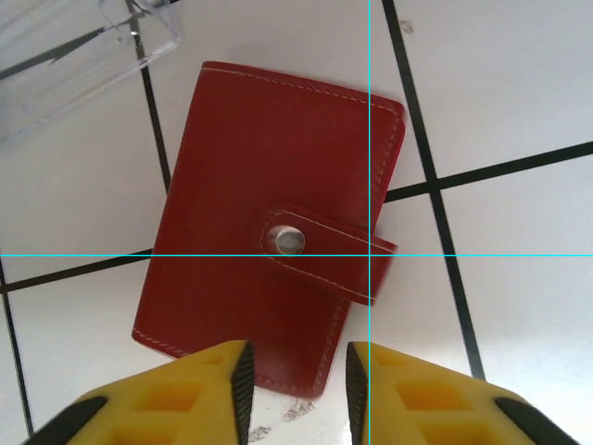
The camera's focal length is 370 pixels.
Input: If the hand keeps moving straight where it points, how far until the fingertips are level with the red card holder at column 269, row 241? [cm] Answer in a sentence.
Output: The red card holder at column 269, row 241 lies ahead of the gripper tips, along the gripper axis, by 3.7 cm.
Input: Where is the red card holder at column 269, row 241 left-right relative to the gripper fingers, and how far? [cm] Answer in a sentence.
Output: Taken left-right from the claw, the red card holder at column 269, row 241 is located 1.0 cm left.
